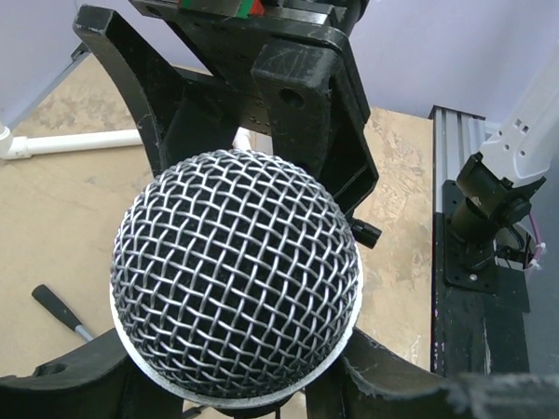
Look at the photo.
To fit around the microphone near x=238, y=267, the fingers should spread 5.1 centimetres.
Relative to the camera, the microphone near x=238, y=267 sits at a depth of 6.9 centimetres.
